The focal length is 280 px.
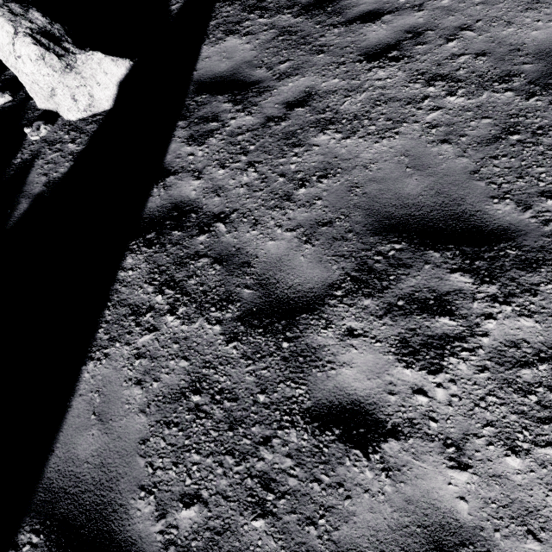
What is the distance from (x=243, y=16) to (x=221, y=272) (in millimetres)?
5561

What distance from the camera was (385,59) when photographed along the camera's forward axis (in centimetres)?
388

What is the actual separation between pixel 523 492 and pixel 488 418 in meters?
0.46

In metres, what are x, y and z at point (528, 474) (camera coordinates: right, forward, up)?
(1.75, 1.91, -1.38)

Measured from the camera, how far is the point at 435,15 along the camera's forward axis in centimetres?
399

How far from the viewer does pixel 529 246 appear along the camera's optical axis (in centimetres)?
240

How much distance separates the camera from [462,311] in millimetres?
2354

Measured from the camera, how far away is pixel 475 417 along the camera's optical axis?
209 cm

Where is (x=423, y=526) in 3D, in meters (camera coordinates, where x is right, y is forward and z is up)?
(1.04, 1.96, -1.78)

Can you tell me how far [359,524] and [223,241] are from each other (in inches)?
113

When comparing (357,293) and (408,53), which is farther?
(408,53)

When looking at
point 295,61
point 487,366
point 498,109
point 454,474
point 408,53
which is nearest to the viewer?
point 454,474

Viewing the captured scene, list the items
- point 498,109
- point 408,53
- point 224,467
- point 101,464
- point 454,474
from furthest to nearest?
1. point 408,53
2. point 498,109
3. point 101,464
4. point 224,467
5. point 454,474

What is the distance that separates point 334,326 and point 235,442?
135 centimetres

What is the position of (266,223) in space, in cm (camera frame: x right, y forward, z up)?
(-11, 328, 62)

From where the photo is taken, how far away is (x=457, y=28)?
3762 mm

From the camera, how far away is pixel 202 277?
3166 millimetres

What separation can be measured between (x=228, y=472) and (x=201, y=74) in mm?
5983

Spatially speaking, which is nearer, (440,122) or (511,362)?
(511,362)

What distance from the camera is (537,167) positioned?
268 cm

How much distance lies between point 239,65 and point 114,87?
2361 millimetres

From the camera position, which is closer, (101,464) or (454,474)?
(454,474)

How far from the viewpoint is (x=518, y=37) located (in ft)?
11.3
